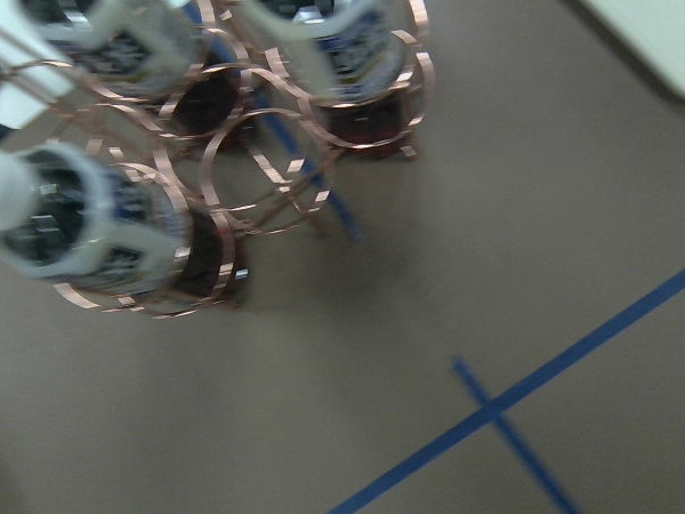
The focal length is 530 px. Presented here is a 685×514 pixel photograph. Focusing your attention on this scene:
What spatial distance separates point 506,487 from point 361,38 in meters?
0.281

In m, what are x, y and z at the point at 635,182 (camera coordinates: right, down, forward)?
(0.196, -0.050, 0.354)

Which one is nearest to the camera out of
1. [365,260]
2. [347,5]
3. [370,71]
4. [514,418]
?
[347,5]

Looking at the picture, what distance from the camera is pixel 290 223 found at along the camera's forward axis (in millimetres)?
391

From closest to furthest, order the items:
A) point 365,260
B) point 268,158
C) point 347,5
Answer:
1. point 347,5
2. point 365,260
3. point 268,158

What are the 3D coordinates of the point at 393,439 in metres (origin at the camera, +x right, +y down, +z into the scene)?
(0.034, 0.121, 0.353)

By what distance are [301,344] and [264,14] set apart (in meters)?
0.215

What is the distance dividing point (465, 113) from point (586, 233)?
11.9 centimetres

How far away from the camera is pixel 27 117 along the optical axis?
44.5 cm

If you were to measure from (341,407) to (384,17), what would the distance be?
0.798 ft

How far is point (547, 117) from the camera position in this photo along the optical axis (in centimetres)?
37.2

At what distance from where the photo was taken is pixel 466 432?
0.346 metres

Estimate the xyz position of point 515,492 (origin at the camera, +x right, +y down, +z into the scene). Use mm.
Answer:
(109, 149, 334)

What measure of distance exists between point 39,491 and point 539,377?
36.7cm

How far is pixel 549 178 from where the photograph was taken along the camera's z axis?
364 millimetres

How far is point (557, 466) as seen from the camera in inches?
13.09

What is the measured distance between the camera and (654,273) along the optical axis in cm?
34.2

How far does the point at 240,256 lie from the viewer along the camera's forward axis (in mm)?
393

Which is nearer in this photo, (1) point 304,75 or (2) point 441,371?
(1) point 304,75

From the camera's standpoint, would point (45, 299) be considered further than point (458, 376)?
Yes

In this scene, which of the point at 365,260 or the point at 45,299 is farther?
the point at 45,299

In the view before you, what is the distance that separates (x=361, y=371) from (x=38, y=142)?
1.068ft

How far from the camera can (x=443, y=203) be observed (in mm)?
374
